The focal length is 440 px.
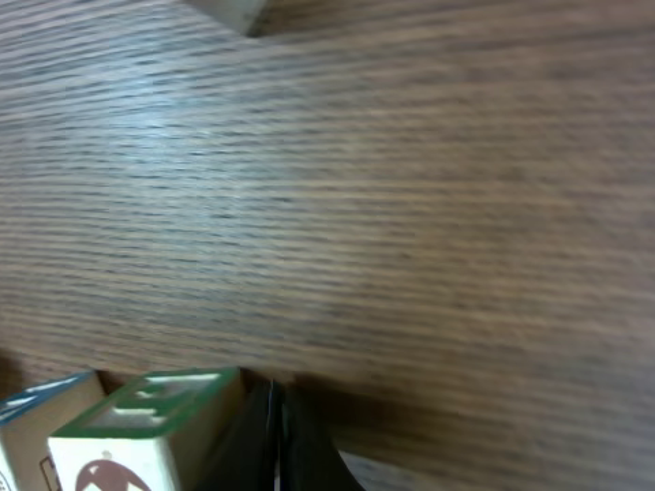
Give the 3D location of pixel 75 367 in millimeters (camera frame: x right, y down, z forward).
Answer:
(-71, 34, 117)

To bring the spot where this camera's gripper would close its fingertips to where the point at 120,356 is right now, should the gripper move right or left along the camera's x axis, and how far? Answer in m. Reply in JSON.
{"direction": "left", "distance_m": 0.044}

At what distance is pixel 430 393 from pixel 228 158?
63 mm

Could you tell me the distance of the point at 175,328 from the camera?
0.105 metres

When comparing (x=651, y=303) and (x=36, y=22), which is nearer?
(x=651, y=303)

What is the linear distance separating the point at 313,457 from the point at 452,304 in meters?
0.039

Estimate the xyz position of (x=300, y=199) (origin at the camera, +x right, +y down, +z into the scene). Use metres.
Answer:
(-0.006, -0.009, 0.091)

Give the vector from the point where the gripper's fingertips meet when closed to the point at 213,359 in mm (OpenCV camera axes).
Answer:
(-17, -7, 9)

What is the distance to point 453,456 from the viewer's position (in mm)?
90

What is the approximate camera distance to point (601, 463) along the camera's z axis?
83mm

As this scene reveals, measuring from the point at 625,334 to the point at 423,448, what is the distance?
0.042m

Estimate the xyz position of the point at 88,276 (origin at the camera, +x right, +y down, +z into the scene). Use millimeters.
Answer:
(-63, 8, 110)

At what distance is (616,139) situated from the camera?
0.243ft

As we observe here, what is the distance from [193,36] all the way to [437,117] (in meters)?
0.054

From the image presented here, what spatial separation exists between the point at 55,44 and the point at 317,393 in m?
0.104

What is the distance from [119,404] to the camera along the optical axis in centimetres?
8.7

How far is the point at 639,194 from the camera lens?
7.4 centimetres

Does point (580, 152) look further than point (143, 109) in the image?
No

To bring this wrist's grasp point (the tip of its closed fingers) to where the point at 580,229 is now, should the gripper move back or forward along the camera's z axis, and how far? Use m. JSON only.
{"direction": "back", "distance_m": 0.017}

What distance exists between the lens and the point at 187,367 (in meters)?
0.106

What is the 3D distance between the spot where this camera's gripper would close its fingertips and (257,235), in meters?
0.037

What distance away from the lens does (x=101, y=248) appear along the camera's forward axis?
108 millimetres

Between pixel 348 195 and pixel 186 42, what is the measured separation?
4.8cm

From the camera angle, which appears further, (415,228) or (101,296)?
(101,296)

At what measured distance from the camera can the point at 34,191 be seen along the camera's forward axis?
11.1 centimetres
